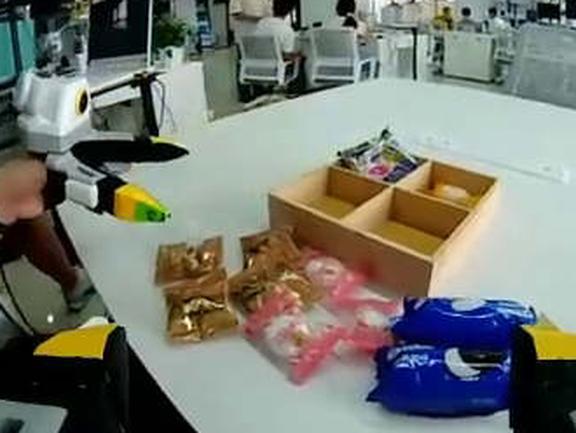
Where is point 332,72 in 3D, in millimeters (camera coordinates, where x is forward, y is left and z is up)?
(3225, -407, 1340)

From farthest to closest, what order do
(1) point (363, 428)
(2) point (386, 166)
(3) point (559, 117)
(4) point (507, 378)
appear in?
(3) point (559, 117)
(2) point (386, 166)
(1) point (363, 428)
(4) point (507, 378)

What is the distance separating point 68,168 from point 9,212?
0.351 ft

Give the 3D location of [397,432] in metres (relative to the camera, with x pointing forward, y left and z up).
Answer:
(0.203, -0.066, -0.144)

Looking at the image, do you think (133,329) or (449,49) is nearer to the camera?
(133,329)

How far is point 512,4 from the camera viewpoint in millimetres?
4268

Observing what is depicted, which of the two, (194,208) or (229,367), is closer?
(229,367)

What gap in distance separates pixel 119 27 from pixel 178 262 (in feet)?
2.549

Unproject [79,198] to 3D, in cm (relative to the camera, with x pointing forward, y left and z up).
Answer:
(29.2, 18.7, 1.0)

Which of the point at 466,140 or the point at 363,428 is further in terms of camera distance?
the point at 466,140

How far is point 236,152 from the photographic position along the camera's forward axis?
0.660 meters

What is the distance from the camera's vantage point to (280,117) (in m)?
0.840

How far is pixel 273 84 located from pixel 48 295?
2.667 m

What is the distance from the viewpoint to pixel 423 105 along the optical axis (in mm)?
875

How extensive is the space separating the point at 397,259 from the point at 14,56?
169.1cm

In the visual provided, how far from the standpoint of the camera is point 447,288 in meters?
0.315

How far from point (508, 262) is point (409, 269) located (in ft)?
0.413

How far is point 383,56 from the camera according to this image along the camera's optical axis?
3376mm

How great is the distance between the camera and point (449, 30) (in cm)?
449.8

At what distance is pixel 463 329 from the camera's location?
22.9 cm

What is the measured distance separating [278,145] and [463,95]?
0.671 meters

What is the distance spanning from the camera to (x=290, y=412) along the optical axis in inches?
8.95

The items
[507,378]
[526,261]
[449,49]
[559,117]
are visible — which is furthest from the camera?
[449,49]
